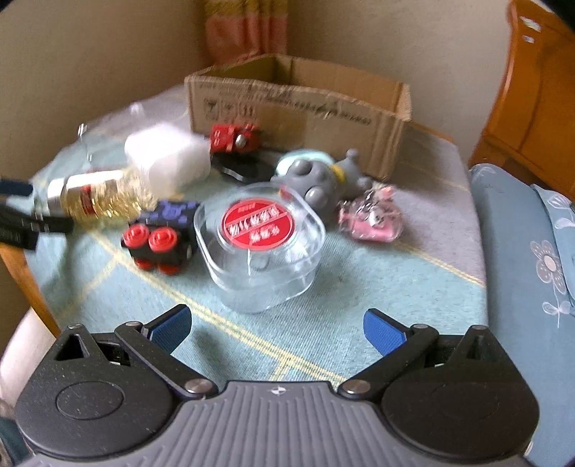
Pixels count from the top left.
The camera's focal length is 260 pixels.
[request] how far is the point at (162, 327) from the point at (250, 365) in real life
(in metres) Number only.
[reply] 0.064
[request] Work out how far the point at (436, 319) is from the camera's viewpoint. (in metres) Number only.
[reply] 0.166
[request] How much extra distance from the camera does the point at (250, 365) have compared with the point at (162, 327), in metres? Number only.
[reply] 0.043
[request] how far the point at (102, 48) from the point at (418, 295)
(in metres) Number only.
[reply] 0.754
